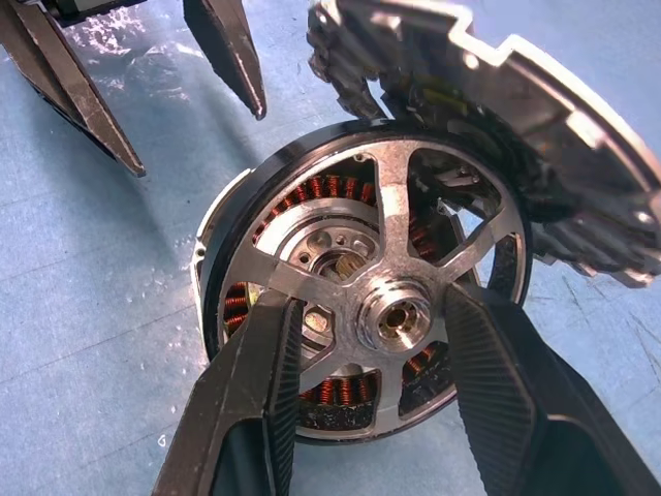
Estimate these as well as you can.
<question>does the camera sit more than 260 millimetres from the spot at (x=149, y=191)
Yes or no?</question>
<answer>No</answer>
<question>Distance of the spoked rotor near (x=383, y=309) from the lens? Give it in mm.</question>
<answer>87 millimetres</answer>
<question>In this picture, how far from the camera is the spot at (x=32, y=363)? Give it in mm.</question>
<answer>137 millimetres</answer>
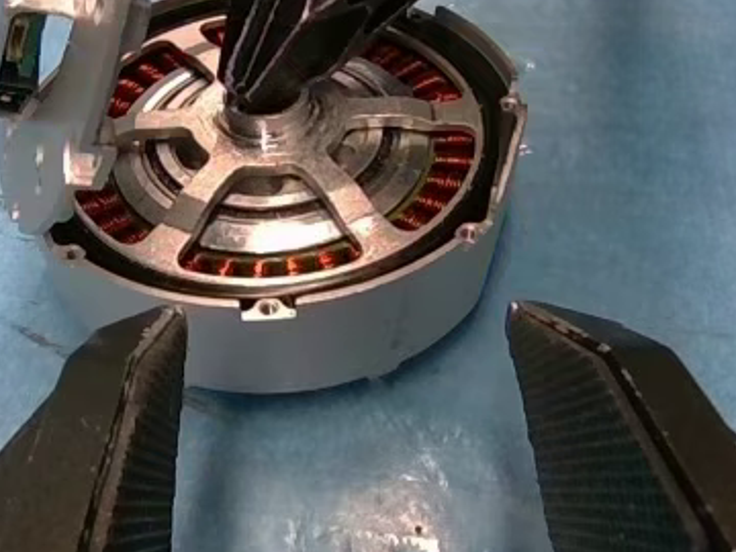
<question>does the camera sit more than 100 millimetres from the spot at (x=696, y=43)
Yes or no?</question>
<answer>Yes</answer>
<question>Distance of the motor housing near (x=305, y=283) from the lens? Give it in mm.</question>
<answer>125 millimetres</answer>
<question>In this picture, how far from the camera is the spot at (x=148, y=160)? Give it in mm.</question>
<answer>141 millimetres</answer>
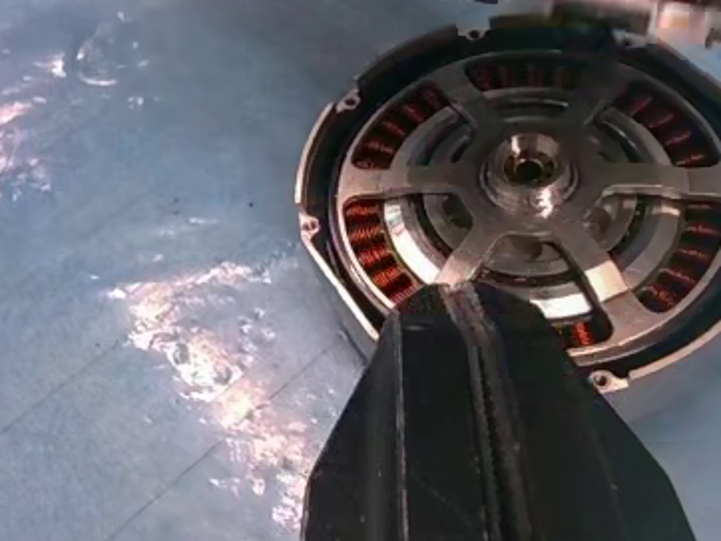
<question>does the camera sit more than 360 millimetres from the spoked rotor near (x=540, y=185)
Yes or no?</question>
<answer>No</answer>
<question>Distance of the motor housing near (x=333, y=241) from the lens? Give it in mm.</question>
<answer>162 millimetres</answer>
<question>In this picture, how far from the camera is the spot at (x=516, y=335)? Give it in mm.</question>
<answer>81 millimetres</answer>
